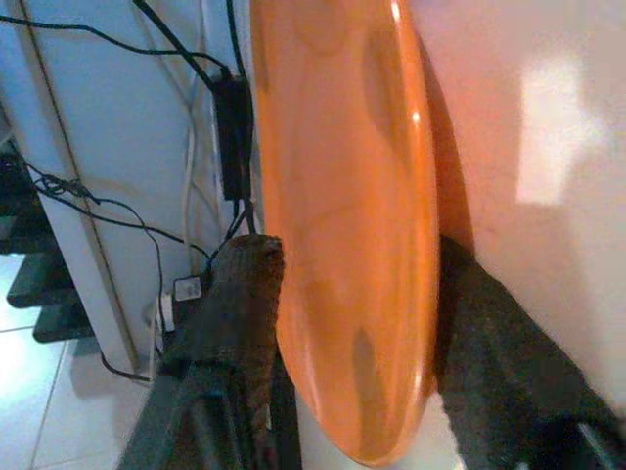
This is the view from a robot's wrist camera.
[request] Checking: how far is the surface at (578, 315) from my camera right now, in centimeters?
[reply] 6.7
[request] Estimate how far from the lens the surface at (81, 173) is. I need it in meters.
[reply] 0.456
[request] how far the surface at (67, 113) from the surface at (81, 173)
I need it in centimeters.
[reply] 7.4
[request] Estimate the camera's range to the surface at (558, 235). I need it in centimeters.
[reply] 6.9
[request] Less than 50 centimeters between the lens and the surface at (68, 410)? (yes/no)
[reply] No.
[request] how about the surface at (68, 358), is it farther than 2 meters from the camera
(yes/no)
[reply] No.
